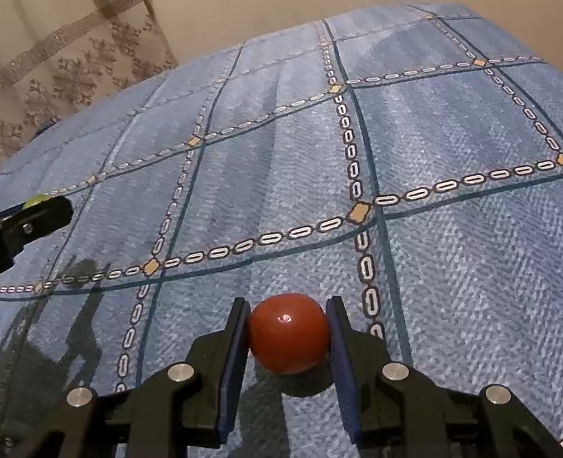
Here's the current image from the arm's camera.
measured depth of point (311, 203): 7.3 inches
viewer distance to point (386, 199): 6.4 inches
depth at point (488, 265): 4.7 inches
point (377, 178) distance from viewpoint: 6.9 inches
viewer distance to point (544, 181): 5.3 inches
